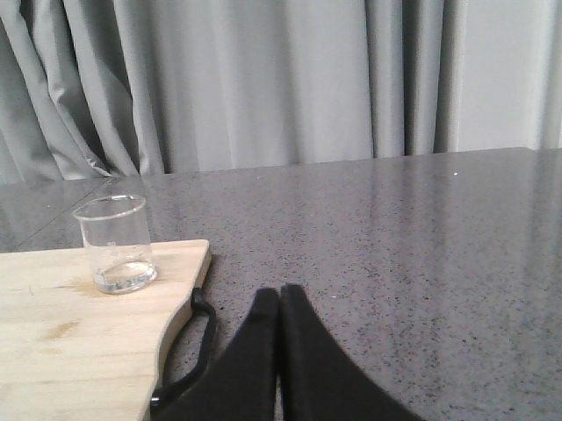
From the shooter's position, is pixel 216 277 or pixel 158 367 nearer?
pixel 158 367

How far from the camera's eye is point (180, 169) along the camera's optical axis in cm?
73.6

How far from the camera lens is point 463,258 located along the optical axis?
0.363 meters

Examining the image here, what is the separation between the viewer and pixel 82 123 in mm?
680

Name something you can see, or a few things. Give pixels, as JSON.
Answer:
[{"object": "beaker", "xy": [117, 245]}]

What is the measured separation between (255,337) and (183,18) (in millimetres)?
676

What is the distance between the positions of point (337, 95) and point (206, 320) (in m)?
0.473

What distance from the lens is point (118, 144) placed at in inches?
27.04

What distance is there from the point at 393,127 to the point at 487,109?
14.7cm

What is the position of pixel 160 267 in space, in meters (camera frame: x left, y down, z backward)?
(0.100, 0.054, -0.349)

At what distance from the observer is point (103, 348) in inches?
9.96

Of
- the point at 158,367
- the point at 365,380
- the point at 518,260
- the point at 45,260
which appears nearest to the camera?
the point at 365,380

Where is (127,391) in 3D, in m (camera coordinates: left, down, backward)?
(0.079, 0.096, -0.218)

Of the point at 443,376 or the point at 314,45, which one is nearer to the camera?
the point at 443,376

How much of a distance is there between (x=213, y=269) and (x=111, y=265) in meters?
0.093

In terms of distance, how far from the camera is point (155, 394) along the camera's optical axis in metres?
0.219

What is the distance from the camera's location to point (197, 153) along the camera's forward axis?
0.735 m

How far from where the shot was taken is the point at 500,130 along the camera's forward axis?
0.693 metres
